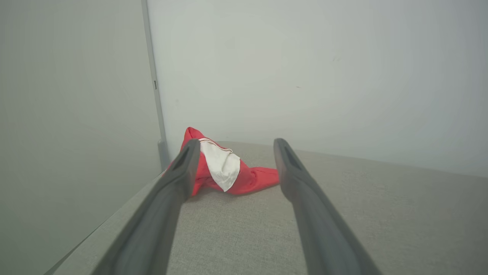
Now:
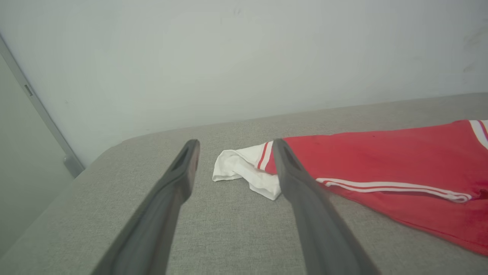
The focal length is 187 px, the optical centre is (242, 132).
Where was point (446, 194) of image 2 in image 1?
out of view
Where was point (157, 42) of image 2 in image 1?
[261, 71]
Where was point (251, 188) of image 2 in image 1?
hidden
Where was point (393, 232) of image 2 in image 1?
out of view
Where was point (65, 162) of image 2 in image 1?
[158, 144]
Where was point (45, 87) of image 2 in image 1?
[166, 85]
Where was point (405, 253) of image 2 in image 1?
out of view
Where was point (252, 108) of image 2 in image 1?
[325, 142]
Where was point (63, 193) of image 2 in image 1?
hidden
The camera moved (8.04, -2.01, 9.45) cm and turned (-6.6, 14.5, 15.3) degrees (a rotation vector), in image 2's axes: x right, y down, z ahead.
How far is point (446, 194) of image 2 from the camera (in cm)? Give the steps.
In image 1: out of view, so can't triangulate
Depth ≈ 18.8 cm
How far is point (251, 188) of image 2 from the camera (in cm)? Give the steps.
In image 1: hidden, so can't triangulate
Depth ≈ 25.7 cm
